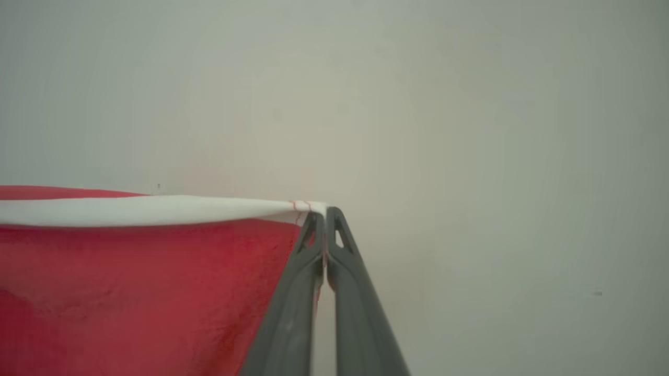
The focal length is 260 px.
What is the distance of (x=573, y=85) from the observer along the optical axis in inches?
9.04

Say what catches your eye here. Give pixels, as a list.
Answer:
- white band (156,210)

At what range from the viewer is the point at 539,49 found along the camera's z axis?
0.760 ft

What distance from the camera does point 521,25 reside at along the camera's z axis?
0.758 feet

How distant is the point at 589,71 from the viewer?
0.23m

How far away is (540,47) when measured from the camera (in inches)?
9.09

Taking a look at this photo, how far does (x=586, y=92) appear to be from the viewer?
0.23 m

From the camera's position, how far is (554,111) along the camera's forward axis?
0.24 meters

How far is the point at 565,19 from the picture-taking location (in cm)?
22.1
